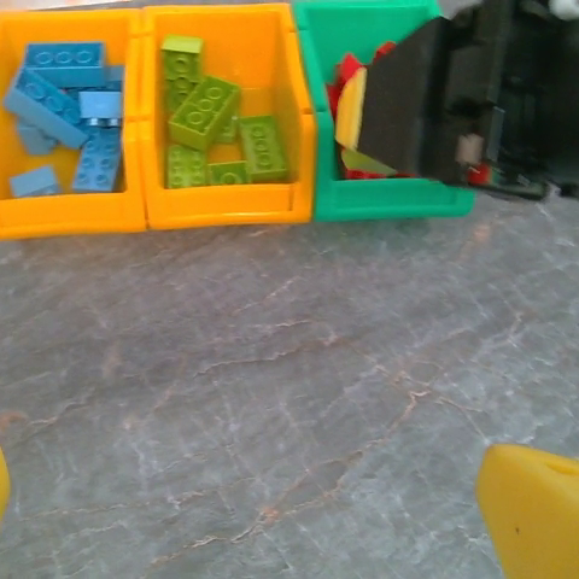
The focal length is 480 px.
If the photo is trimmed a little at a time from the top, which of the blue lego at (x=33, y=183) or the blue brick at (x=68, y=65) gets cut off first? the blue brick
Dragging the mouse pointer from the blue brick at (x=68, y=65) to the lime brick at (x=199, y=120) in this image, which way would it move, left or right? right
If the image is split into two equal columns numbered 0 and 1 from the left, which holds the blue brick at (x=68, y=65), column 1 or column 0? column 0
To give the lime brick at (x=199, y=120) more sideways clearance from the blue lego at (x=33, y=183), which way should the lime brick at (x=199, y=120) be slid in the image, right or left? right
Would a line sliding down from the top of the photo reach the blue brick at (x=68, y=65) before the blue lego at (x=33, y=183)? yes
